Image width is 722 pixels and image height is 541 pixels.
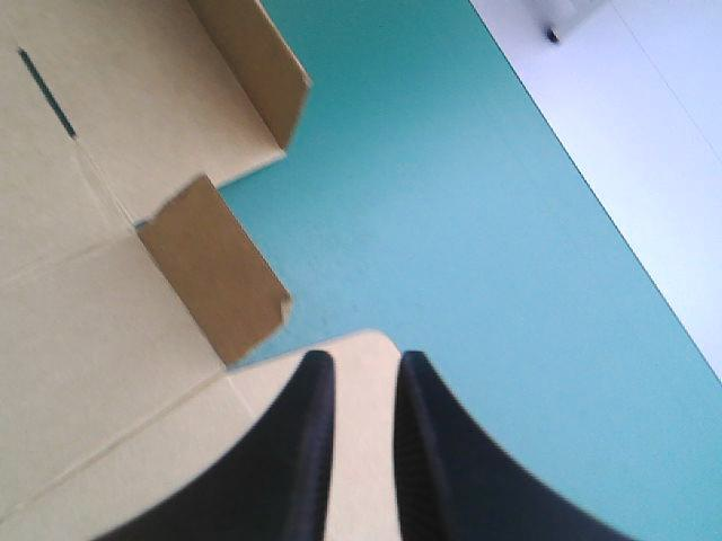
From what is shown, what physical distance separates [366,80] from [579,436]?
0.301m

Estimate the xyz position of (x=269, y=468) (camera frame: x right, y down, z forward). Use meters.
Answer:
(-0.012, 0.030, 0.075)

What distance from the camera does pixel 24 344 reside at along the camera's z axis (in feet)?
0.896

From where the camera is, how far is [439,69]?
1.447 feet

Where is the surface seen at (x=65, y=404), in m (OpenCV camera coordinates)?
(-0.143, 0.078, 0.275)

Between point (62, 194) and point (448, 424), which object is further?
point (62, 194)

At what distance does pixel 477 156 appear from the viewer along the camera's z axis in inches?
17.07

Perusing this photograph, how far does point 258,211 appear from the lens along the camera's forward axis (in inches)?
13.63

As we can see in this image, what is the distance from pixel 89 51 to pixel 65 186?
8.5 centimetres

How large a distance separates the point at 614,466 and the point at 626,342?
0.094 m

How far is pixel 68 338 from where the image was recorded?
0.926 ft

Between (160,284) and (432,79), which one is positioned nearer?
(160,284)

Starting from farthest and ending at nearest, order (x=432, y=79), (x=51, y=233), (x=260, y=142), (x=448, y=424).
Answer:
(x=432, y=79) > (x=260, y=142) > (x=51, y=233) > (x=448, y=424)

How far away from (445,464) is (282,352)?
0.856 feet

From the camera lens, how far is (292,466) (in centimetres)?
7.6

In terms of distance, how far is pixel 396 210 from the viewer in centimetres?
39.0

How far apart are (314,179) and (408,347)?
0.418 feet

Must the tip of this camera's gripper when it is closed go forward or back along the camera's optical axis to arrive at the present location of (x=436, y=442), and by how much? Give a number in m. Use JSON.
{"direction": "back", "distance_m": 0.039}

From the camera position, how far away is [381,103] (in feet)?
1.344

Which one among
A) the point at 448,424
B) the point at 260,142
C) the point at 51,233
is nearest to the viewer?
the point at 448,424

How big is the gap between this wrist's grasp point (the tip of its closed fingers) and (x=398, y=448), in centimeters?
1.7

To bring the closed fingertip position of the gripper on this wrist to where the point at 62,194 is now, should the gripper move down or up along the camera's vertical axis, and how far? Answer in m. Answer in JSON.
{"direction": "up", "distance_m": 0.059}

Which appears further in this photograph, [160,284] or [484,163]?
[484,163]

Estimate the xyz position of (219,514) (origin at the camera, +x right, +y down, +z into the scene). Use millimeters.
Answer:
(-16, 30, 63)

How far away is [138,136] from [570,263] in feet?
1.060

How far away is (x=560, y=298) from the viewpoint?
42.6cm

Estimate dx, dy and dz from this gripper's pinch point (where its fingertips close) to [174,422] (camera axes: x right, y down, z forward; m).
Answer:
(-0.098, 0.061, 0.172)
